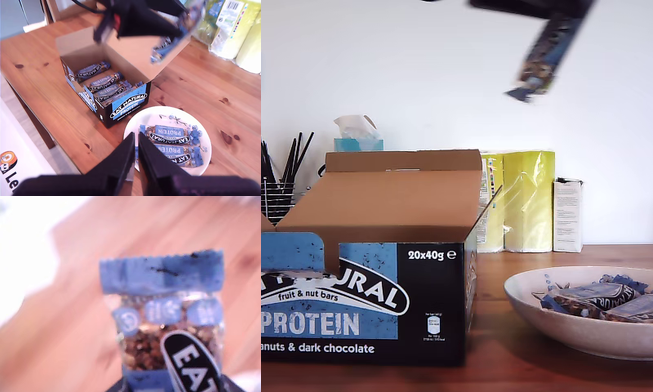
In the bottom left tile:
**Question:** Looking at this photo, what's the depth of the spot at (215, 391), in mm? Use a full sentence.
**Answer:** Seen from the camera, the spot at (215, 391) lies at a depth of 115 mm.

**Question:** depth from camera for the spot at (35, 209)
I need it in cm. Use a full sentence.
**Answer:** Measured from the camera, the spot at (35, 209) is 72.6 cm away.

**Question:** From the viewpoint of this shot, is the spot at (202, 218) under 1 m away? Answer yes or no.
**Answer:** yes

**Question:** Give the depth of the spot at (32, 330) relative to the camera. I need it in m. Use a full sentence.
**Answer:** The spot at (32, 330) appears at a camera distance of 0.633 m.

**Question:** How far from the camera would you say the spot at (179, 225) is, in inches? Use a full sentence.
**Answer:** Looking through the camera, the spot at (179, 225) is about 32.1 in away.

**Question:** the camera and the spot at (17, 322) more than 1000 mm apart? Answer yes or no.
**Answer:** no

